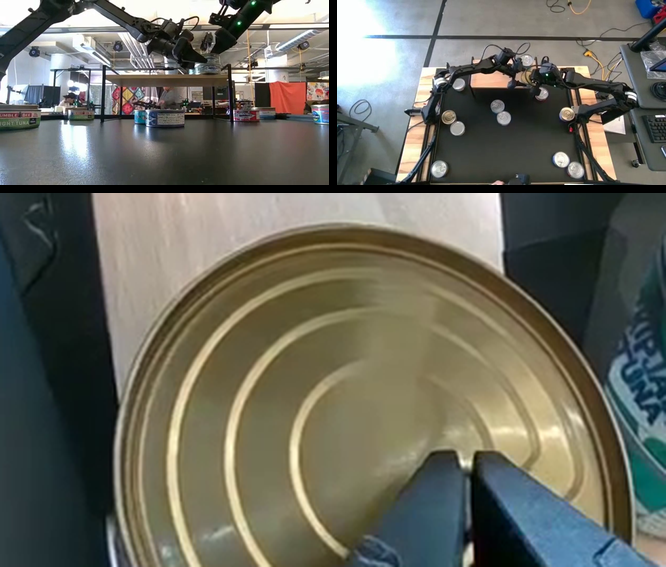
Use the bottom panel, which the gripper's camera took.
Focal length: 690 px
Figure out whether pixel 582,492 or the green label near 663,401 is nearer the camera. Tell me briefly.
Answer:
Pixel 582,492 is closer to the camera.
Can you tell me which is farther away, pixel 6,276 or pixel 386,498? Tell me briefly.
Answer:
Pixel 6,276 is the farther one.
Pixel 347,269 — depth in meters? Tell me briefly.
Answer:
The depth is 0.120 m.
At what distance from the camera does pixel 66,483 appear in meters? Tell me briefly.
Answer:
Somewhere near 0.288 m.
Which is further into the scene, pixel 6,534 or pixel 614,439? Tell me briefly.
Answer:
Pixel 6,534.
